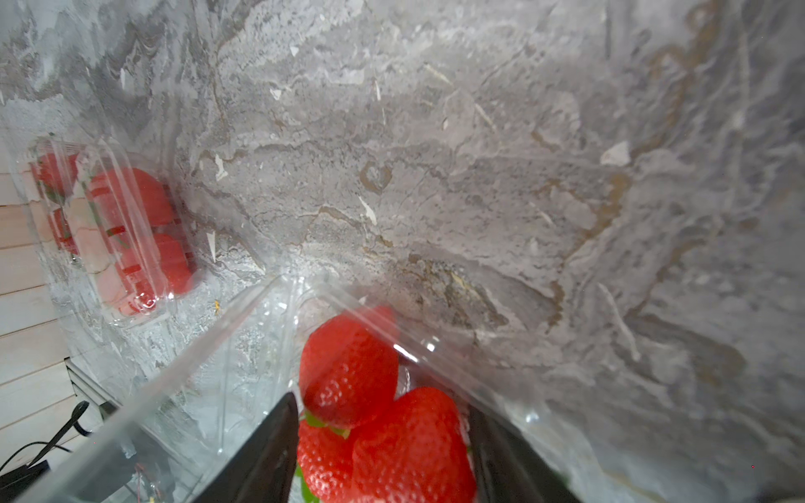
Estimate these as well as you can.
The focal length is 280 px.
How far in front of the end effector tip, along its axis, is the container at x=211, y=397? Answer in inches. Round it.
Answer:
4 in
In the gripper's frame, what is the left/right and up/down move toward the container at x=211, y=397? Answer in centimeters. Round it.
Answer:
left 15 cm; down 12 cm
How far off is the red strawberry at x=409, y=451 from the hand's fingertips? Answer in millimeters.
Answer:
14 mm
